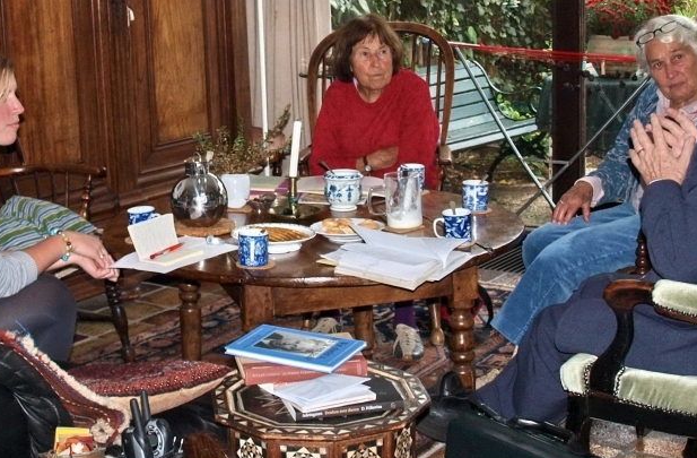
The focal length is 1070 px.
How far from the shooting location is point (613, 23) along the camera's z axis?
191 inches

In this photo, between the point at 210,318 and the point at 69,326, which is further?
the point at 210,318

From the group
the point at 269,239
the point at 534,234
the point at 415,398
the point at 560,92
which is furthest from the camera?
the point at 560,92

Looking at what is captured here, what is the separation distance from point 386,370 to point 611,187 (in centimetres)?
146

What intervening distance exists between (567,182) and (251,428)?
346 cm

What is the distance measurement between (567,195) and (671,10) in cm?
193

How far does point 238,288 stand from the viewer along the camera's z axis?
265cm

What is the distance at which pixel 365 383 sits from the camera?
2.16m

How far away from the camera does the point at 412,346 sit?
12.0 ft

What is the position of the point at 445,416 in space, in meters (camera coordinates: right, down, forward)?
(0.25, 0.49, 2.80)

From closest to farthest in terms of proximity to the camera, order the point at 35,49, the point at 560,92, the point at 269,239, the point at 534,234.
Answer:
the point at 269,239
the point at 534,234
the point at 35,49
the point at 560,92

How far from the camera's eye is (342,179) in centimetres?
308

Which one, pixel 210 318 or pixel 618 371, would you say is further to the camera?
pixel 210 318

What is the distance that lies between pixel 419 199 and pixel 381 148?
0.99m

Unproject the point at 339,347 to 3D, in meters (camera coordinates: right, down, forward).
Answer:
(-0.02, 0.25, 2.21)

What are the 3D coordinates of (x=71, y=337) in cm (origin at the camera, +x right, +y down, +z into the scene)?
(-78, 30, 301)

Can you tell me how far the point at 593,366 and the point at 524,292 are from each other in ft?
2.69

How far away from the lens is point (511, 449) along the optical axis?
2.04m

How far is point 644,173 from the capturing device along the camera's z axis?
7.85ft

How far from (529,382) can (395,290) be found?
391 mm

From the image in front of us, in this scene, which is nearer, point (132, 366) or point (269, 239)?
point (132, 366)

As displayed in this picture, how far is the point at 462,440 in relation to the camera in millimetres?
2137

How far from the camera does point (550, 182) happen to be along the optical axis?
497 centimetres
